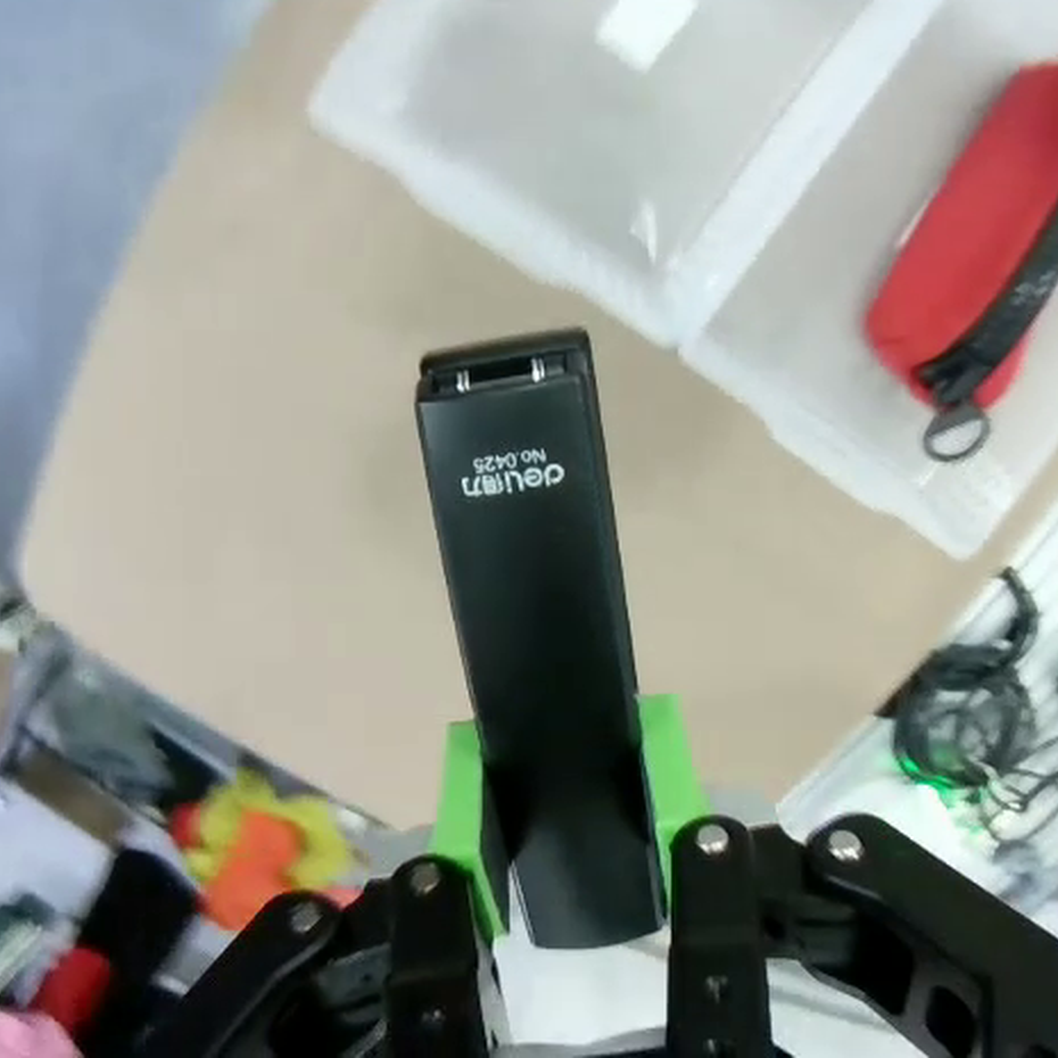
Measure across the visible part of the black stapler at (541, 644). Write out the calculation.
Real size: about 2.7 cm
Endpoints: (462, 656), (628, 631)
Apparent size = sqrt((628 - 462)^2 + (656 - 631)^2) = 168 px
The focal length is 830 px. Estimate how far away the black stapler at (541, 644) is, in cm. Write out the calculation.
Distance from the camera = focal length * real size / apparent size = 830 * 2.7 / 168 = 13.3 cm
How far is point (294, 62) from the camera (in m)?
0.403
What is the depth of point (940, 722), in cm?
71.4
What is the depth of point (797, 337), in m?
0.461
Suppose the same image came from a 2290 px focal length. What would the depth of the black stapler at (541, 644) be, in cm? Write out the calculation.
Distance from the camera = focal length * real size / apparent size = 2290 * 2.7 / 168 = 36.8 cm
